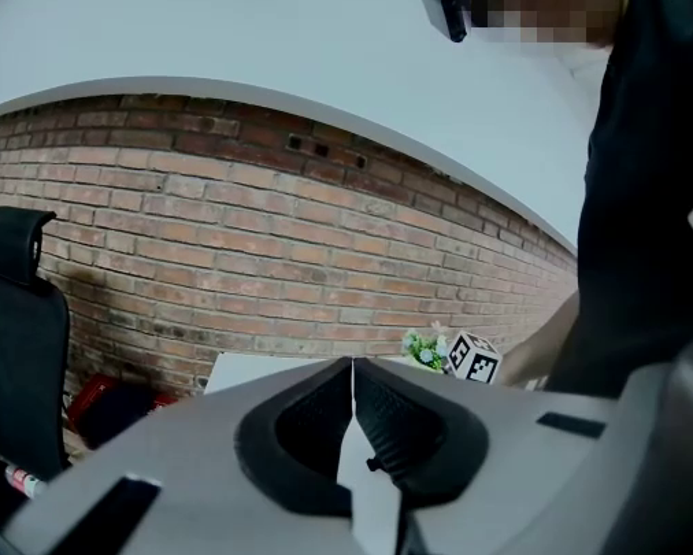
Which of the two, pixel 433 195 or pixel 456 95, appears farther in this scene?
pixel 433 195

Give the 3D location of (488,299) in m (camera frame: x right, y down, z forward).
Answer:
(0.669, 0.114, 0.871)

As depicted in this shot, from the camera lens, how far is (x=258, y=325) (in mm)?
579

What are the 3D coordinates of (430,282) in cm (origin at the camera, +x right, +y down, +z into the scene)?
(31.0, 2.3, 73.2)

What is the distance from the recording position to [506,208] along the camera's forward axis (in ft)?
2.542

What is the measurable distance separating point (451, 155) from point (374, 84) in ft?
0.902

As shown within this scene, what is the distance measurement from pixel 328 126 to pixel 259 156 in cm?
21.0

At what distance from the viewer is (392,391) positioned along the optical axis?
79 millimetres

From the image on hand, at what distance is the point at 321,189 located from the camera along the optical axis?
0.537 m

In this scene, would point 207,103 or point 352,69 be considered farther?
point 207,103

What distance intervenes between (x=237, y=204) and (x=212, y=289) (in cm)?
24.3

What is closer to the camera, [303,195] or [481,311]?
[303,195]

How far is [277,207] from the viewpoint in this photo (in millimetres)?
515

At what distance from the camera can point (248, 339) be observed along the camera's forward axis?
58.0 cm

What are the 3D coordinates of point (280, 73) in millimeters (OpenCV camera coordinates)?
(-141, -428, 305)

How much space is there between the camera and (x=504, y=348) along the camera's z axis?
3.442 ft

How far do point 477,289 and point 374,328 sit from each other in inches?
20.03

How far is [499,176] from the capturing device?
54.4 centimetres

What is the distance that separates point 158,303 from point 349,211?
0.624 meters

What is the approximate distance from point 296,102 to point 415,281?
0.642 m

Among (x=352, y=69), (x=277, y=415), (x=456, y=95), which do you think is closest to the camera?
(x=277, y=415)

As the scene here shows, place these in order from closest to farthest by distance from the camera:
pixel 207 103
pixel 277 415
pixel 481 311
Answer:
pixel 277 415 → pixel 207 103 → pixel 481 311

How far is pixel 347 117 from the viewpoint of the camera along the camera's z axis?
0.396 meters
